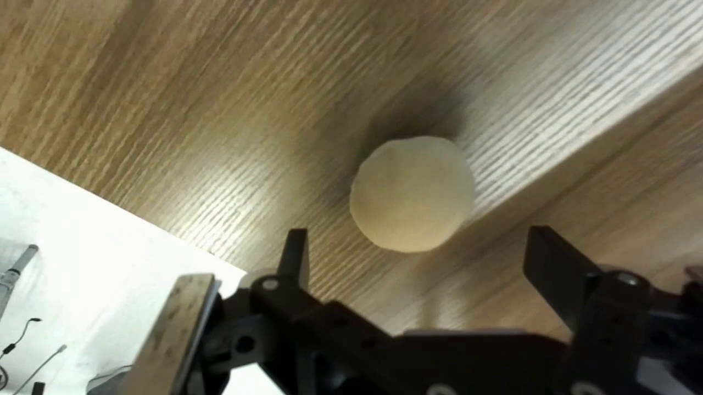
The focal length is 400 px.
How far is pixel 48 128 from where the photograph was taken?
0.560 ft

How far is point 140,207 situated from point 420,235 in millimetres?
137

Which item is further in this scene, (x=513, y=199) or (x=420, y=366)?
(x=513, y=199)

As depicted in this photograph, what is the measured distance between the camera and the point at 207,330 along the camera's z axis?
0.100 meters

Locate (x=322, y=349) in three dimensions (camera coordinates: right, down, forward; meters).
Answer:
(-0.006, 0.032, 0.086)

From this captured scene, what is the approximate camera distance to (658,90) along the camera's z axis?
0.169 meters

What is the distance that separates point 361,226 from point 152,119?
0.324 ft

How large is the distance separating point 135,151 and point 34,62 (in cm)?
4.7

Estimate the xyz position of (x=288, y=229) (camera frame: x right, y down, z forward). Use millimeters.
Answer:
(-33, 16, 209)

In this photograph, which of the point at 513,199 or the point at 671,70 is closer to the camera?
the point at 671,70

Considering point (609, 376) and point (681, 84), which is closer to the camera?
point (609, 376)

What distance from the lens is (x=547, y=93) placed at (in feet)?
0.554

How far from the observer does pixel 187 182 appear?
19.0 cm

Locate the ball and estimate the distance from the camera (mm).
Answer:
[412, 195], 150 mm

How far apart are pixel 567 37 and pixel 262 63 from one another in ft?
0.387

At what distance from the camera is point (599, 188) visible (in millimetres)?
200

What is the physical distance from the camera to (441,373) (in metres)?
0.074

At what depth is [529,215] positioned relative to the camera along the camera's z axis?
209 mm
